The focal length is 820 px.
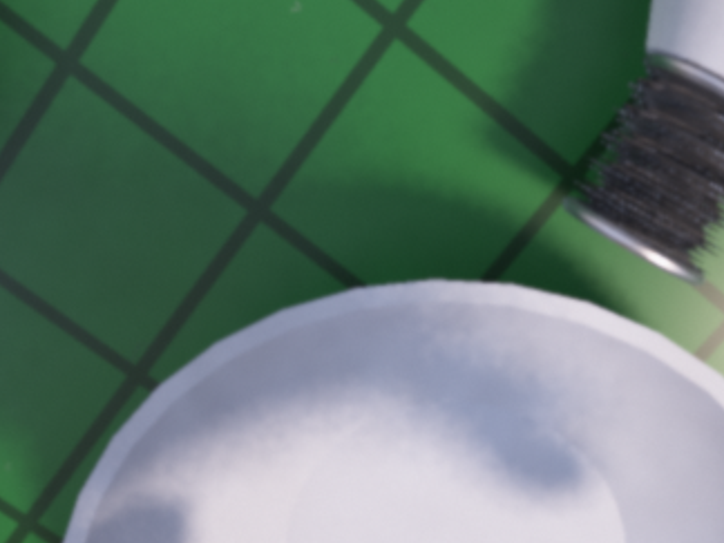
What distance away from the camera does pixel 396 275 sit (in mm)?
155

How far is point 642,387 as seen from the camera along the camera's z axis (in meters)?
0.130

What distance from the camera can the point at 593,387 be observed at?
0.453 ft

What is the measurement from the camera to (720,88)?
0.106 metres

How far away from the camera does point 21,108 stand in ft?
0.521

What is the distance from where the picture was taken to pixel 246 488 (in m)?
0.155

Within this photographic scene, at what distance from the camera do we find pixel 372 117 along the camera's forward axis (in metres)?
0.150

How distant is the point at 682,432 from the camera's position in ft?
0.432
